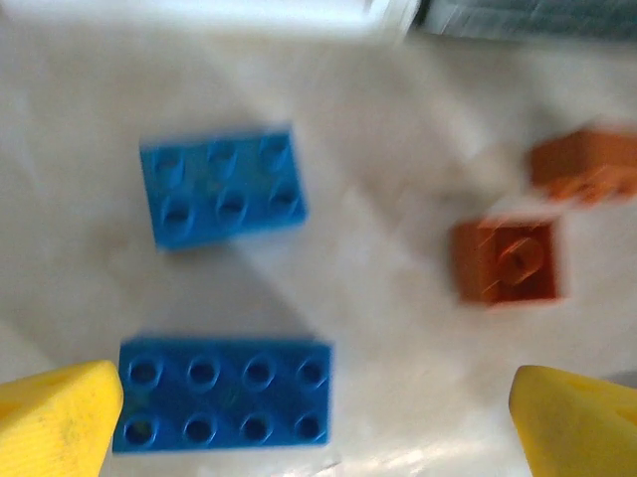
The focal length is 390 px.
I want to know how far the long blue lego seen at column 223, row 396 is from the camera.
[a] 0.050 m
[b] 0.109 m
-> b
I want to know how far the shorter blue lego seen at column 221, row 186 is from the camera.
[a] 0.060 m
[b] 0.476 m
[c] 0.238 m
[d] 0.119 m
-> d
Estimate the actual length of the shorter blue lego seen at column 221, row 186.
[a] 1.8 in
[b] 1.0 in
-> a
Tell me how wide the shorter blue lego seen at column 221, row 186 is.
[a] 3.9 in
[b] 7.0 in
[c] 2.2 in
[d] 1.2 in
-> d
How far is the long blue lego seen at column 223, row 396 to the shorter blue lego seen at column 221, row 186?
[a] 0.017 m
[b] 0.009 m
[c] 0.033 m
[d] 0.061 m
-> d
